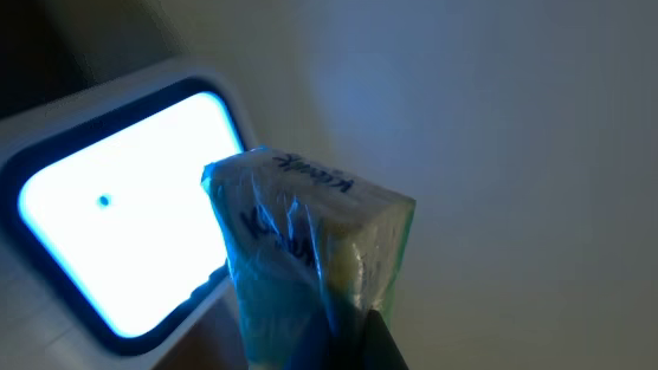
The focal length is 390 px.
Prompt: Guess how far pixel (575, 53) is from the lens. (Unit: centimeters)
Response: approx. 16.7 cm

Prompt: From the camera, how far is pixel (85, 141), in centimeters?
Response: approx. 11.8 cm

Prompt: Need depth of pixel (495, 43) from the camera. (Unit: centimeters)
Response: approx. 17.1 cm

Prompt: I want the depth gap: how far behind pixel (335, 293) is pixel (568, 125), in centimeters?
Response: approx. 10.5 cm

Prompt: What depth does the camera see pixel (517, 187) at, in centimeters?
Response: approx. 20.5 cm

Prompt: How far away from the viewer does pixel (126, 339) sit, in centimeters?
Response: approx. 12.6 cm

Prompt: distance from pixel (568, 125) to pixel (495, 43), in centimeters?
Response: approx. 5.7 cm

